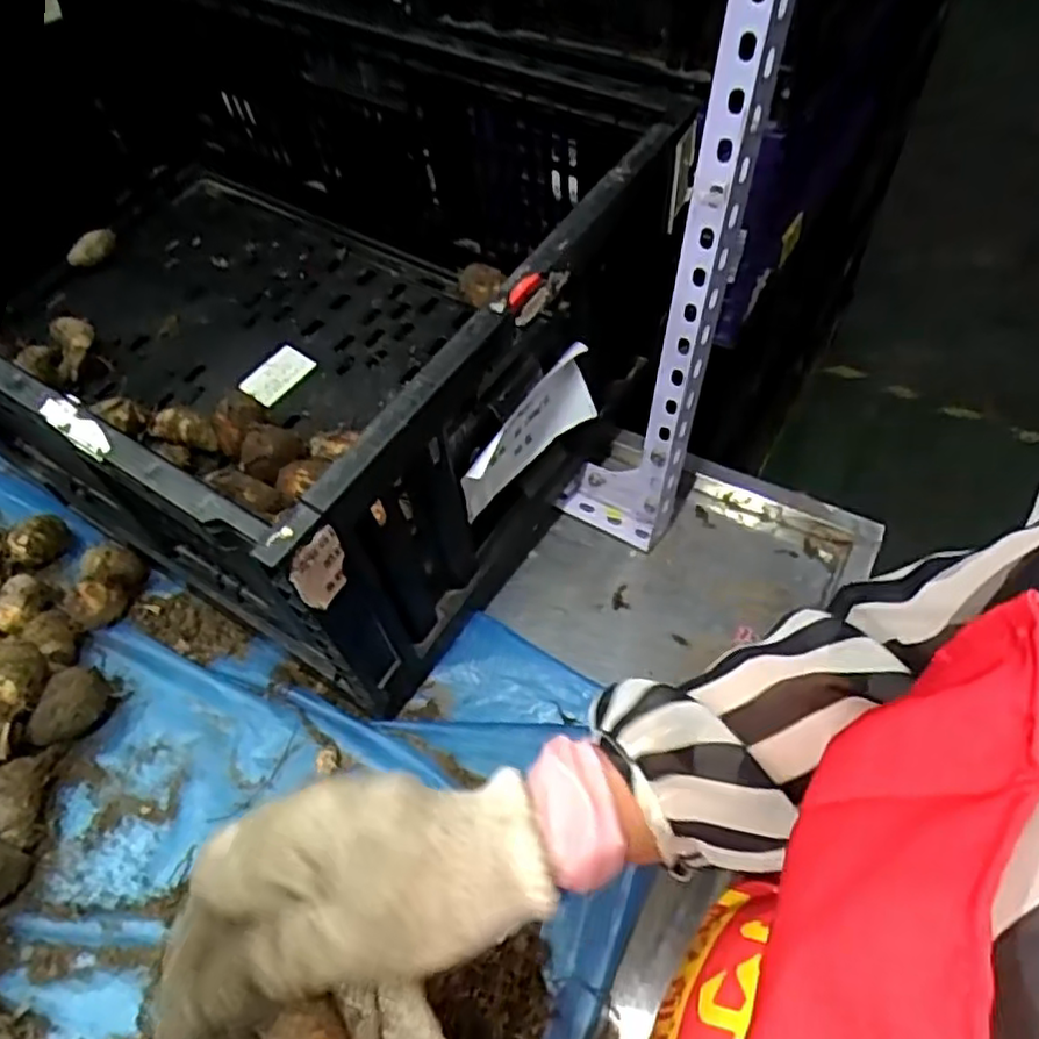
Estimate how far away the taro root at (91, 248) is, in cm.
77.2
